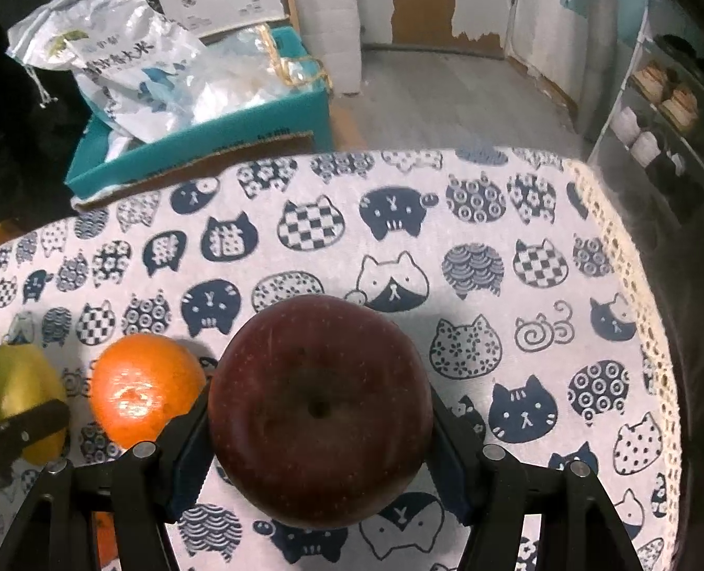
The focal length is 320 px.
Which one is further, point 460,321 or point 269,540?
point 460,321

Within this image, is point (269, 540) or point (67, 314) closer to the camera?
point (269, 540)

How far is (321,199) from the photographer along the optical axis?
0.639 feet

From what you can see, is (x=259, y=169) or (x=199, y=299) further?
(x=259, y=169)

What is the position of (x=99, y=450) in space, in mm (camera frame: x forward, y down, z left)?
(140, 106, 161)

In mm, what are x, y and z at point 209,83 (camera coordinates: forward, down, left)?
(315, -255, 168)

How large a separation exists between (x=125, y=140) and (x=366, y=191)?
40.3 centimetres

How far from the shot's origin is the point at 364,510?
69 mm

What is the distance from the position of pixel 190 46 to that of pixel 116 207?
0.362 metres

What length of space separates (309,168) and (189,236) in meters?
0.092

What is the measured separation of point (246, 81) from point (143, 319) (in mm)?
311

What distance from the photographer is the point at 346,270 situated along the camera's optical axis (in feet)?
0.626

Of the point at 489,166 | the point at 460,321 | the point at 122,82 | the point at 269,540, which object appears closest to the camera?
the point at 269,540

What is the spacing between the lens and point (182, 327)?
0.179 m

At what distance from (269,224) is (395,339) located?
138 mm

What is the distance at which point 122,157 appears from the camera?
0.930ft

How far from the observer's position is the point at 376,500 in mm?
69

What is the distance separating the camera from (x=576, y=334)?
15.9cm

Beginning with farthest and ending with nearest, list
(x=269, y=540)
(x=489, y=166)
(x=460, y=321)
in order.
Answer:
1. (x=489, y=166)
2. (x=460, y=321)
3. (x=269, y=540)

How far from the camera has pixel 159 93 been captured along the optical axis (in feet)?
1.035

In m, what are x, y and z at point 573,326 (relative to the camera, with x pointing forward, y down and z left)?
(0.162, 0.022, -0.136)

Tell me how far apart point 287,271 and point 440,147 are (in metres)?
0.779

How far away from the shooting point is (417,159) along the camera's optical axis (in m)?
0.205
